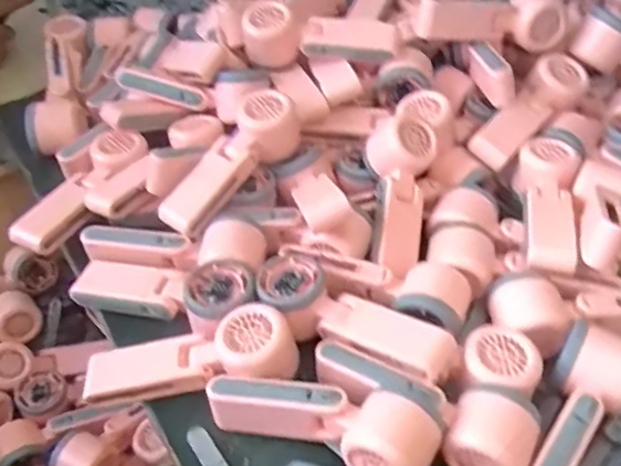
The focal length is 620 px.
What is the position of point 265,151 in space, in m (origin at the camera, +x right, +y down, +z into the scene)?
(-0.042, -0.077, 0.591)

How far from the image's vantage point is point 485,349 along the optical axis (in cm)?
47.7

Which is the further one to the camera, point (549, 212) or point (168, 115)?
point (168, 115)

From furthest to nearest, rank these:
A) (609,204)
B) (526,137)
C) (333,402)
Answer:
(526,137) → (609,204) → (333,402)

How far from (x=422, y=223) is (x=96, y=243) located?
0.991 feet

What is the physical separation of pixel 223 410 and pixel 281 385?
0.05 meters

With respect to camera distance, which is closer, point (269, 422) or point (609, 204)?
point (269, 422)

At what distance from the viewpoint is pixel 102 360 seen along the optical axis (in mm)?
500

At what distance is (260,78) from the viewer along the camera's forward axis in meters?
0.67

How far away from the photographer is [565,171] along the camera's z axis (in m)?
0.59

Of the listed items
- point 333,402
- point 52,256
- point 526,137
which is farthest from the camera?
point 52,256

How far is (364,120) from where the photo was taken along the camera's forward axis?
66.8 centimetres

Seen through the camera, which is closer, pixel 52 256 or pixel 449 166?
pixel 449 166

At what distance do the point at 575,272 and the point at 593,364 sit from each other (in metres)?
0.09

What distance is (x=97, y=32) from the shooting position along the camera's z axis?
79.8 cm

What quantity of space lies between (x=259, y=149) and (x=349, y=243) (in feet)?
0.41

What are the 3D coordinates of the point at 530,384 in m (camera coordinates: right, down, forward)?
(0.163, 0.112, 0.462)

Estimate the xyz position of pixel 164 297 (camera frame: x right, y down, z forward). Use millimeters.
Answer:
(-125, 55, 531)

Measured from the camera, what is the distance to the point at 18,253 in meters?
0.81

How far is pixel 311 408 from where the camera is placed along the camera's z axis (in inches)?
17.54

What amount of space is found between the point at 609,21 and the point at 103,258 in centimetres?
59.1

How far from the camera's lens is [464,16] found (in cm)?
65.0

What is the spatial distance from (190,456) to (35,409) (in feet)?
1.17
